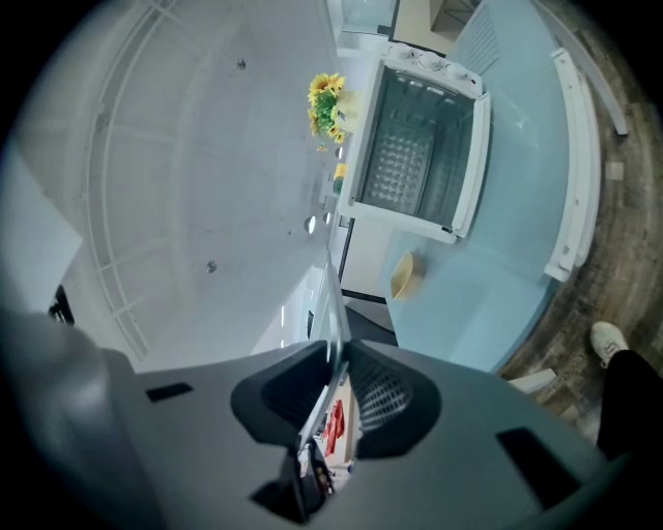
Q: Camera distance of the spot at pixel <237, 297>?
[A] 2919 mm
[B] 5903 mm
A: A
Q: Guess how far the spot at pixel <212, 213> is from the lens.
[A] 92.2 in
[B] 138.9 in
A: A
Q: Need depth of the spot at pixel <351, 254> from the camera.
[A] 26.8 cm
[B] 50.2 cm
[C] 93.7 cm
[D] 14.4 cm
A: C
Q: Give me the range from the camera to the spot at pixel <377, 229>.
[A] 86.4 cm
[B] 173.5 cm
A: A
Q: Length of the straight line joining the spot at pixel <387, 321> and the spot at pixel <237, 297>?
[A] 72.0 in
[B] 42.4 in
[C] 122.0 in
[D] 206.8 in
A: C
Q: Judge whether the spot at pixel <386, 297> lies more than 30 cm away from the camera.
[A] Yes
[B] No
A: A
